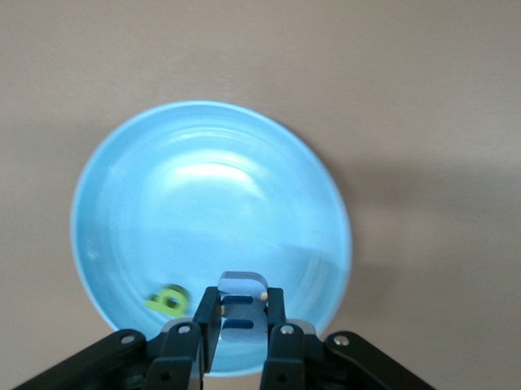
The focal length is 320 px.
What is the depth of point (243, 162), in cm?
22.5
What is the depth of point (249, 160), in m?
0.223
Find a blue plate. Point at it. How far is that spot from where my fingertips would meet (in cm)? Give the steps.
Where the fingertips would meet: at (243, 317), depth ≈ 16.4 cm
Blue plate: at (199, 190), depth ≈ 23.3 cm
Ahead = object depth − fingertip depth = 23.3 − 16.4 = 6.9 cm
Right of the fingertips ≈ -3.6 cm
Down from the fingertips ≈ -6.8 cm
Straight-line distance = √(ahead² + right² + down²) = √(6.9² + (-3.6)² + (-6.8)²) = 10.3 cm
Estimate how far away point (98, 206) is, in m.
0.235
